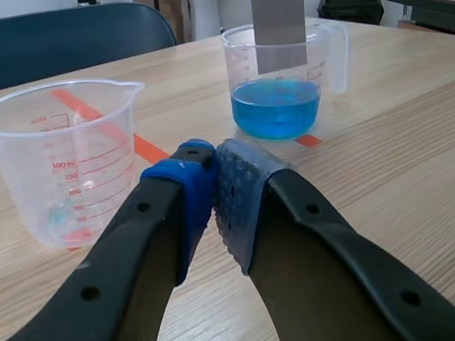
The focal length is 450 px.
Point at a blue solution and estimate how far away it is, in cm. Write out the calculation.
Location: (273, 108)
Endpoints: (233, 109), (318, 109)
Apparent size = 318 - 233 = 85 px
Real size ≈ 7.3 cm
Depth = focal length * real size / apparent size = 450 * 7.3 / 85 = 38.6 cm
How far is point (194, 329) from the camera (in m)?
0.216
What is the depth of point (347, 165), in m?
0.343
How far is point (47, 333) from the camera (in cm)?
6.2
